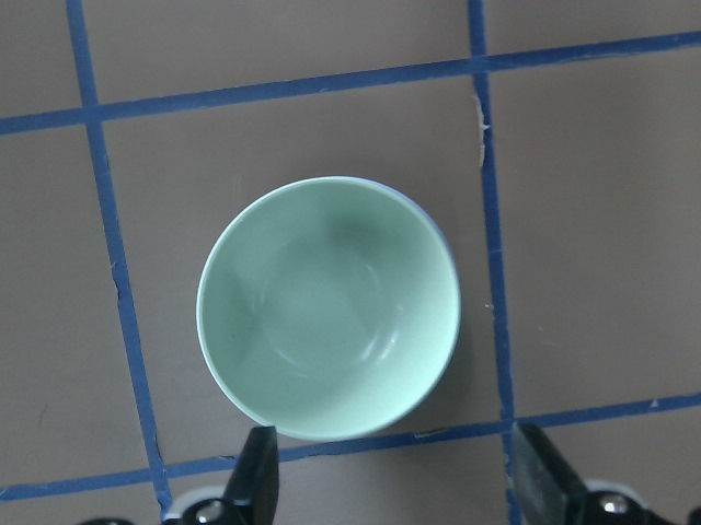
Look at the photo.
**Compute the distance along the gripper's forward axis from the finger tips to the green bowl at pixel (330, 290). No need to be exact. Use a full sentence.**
Along the gripper's pointing direction, the green bowl at pixel (330, 290) lies ahead of the fingertips by 163 mm.

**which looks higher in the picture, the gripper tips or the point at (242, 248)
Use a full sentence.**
The point at (242, 248) is higher in the picture.

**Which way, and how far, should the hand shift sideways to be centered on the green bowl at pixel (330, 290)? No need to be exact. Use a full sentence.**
The left-right offset of the green bowl at pixel (330, 290) with respect to the end effector is 28 mm left.

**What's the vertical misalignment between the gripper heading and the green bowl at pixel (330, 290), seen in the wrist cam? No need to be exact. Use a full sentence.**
The up/down offset of the green bowl at pixel (330, 290) from the tool axis, in the tool frame, is 23 mm up.

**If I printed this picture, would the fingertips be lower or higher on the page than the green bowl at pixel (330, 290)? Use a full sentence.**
In the picture, the fingertips appear lower than the green bowl at pixel (330, 290).

